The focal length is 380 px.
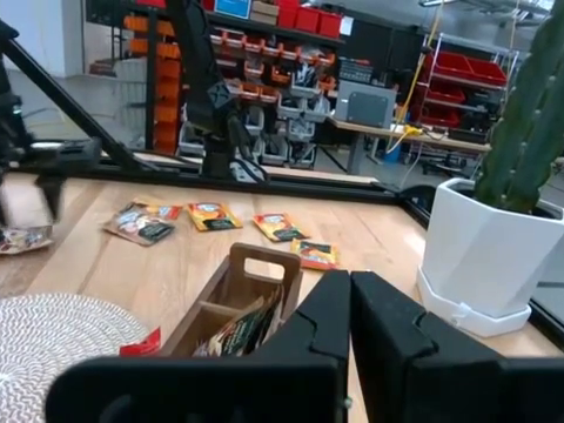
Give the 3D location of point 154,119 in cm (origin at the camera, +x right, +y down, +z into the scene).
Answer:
(-82.8, -60.4, 254.6)

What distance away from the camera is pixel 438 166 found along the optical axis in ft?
11.91

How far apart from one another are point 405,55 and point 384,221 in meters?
3.35

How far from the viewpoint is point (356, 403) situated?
0.966ft

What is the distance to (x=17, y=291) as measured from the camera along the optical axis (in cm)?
35.8

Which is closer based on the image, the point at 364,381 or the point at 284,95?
the point at 364,381

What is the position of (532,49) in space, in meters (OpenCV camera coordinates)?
(0.239, -0.154, 0.341)

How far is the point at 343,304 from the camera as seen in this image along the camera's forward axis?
77mm

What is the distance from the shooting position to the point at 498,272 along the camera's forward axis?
36.6 centimetres

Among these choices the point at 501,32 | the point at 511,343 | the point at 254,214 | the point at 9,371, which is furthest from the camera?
the point at 501,32

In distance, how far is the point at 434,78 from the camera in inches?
143.40

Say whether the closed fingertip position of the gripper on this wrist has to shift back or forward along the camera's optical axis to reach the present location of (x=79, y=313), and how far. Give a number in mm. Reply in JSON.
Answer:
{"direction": "forward", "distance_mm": 232}

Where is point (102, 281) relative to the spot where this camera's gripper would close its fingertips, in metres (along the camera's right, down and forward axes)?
(-0.198, 0.051, 0.285)

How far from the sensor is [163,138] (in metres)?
2.58

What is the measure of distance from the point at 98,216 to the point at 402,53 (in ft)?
11.79

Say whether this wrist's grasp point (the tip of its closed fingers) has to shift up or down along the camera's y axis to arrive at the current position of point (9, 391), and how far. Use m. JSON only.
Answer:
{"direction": "down", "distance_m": 0.101}

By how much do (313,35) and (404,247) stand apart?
1.79 metres

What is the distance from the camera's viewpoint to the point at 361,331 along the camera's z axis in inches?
3.35

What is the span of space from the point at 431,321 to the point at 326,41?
2.24 metres

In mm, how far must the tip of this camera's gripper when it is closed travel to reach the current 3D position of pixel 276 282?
274

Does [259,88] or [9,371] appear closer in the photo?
[9,371]

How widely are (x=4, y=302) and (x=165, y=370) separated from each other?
15.18 inches

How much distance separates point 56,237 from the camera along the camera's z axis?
0.45 metres

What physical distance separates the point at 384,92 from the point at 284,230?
191.8 centimetres

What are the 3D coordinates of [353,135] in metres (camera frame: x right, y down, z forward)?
(0.483, -0.511, 2.529)

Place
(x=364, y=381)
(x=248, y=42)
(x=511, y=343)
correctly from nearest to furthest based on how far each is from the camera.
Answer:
(x=364, y=381) < (x=511, y=343) < (x=248, y=42)
